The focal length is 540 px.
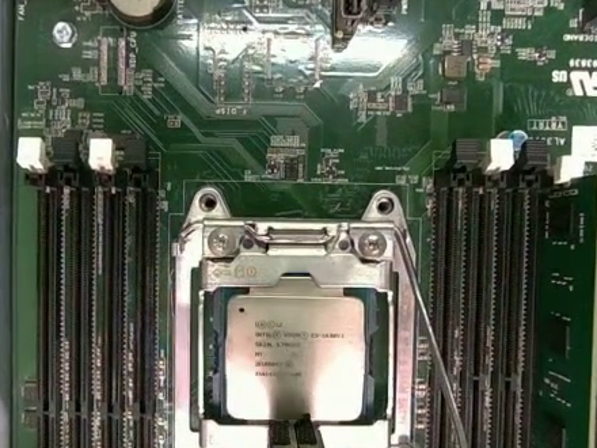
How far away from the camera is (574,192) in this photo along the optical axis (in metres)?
0.154

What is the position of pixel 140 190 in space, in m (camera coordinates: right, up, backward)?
(-0.048, 0.010, -0.161)

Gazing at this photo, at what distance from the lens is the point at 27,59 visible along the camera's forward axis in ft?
0.547

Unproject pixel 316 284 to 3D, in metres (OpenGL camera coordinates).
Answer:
(0.005, -0.018, -0.164)

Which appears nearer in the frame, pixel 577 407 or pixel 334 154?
pixel 577 407

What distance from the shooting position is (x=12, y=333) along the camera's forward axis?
162 mm

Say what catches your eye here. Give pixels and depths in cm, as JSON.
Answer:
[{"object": "green circuit board", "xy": [266, 97], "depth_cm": 17.1}, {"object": "cpu cover", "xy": [186, 355], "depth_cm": 16.6}]

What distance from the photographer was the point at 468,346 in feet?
0.560

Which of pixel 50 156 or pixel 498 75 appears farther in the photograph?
pixel 498 75

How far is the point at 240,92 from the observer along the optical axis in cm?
17.1

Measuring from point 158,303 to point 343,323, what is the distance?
5.8cm

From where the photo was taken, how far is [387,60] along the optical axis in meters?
0.174

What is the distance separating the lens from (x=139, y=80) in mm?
169

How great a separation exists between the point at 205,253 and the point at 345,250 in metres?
0.043

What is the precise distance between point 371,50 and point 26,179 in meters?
0.112

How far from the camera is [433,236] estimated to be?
172 millimetres
